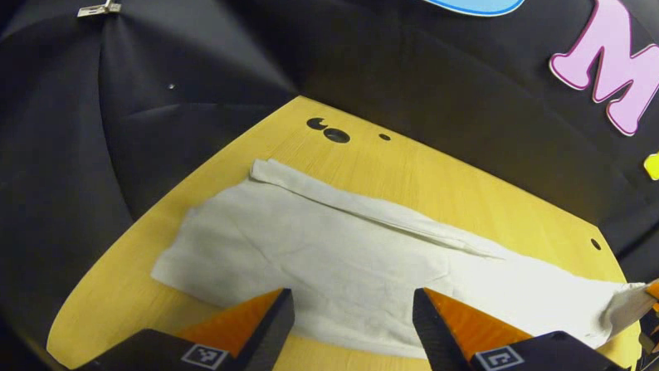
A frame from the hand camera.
Operator: Quick one: the surface at 160,258 nearer the lens than the surface at 505,352?
Robot: no
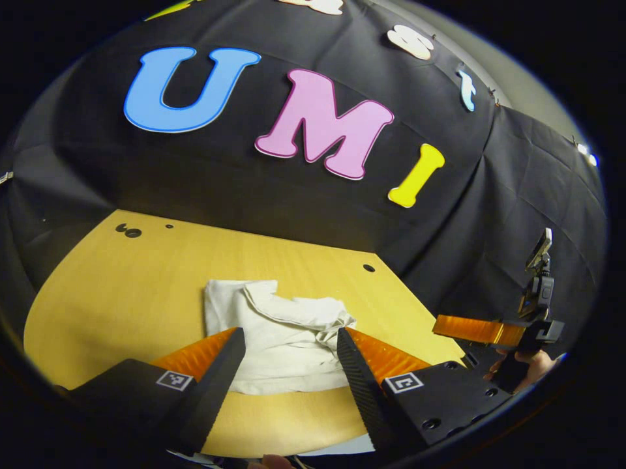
Operator: Quick one: the surface at 232,212 nearer the lens than the surface at 402,198?
Robot: yes
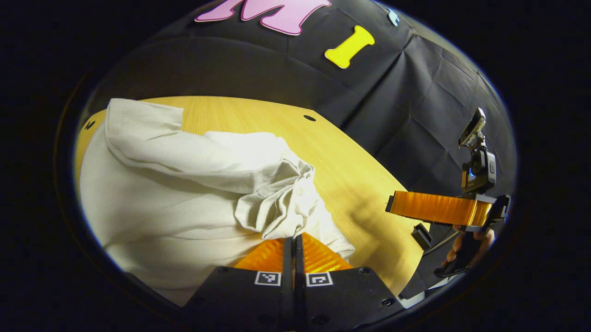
Operator: Quick one: the surface at 250,82 nearer the lens than the surface at 363,98?
Robot: yes
